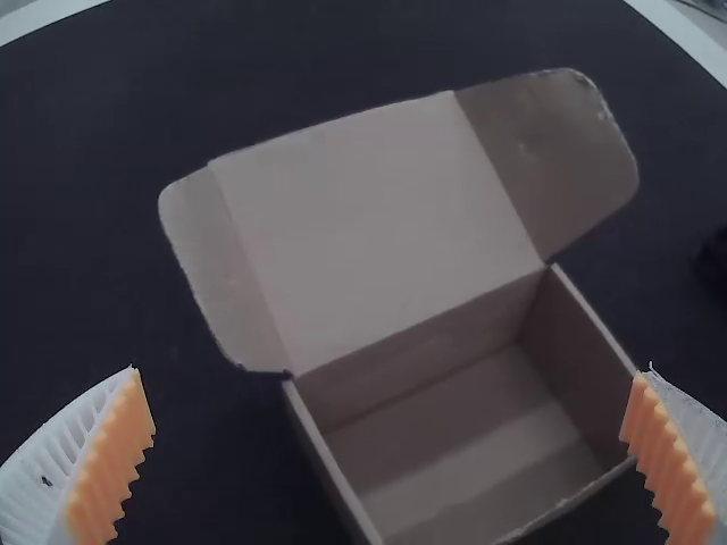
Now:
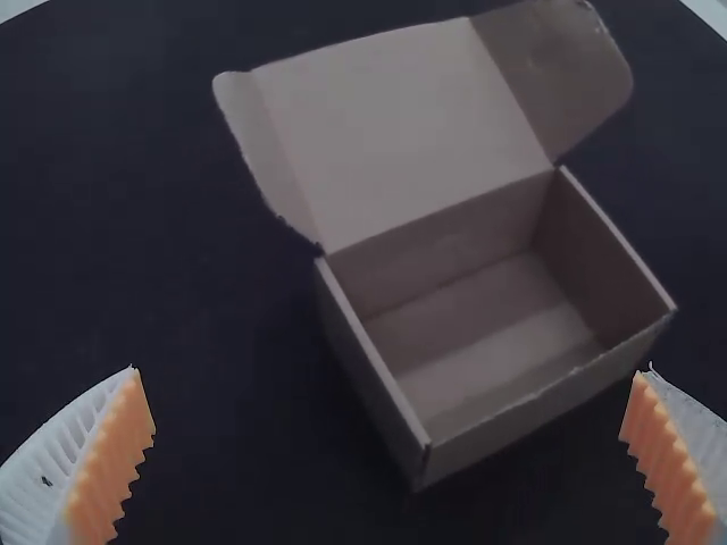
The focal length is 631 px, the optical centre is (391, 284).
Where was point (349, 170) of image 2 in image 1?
[318, 281]
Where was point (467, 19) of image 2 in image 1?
[452, 94]
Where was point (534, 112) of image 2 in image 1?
[525, 205]
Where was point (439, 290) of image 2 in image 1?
[417, 391]
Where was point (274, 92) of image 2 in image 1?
[235, 188]
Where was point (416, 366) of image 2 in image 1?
[393, 475]
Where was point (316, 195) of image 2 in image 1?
[282, 310]
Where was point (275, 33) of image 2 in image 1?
[245, 87]
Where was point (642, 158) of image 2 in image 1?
[636, 230]
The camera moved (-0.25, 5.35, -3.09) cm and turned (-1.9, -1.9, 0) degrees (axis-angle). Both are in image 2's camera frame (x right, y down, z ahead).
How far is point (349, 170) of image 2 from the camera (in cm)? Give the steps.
In image 1: (318, 281)
Lens distortion: small
Corrected for the turn = (318, 281) rotated by (1.9, 1.9, 0) degrees = (339, 260)
Disparity in y = 260 - 170 = 90 px
Pixels from centre = 260 - 284 = -24 px
Depth = (focal length × move down - pixels from centre × move ahead) / disparity = (631 × 5.35 - (-24) × (-3.09)) / 90 = (3375.85 - 74.16) / 90 = 3301.69 / 90 = 36.7 cm
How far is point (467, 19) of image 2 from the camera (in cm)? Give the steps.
In image 1: (452, 94)
Lens distortion: too large to triangulate
Depth ≈ 40.6 cm
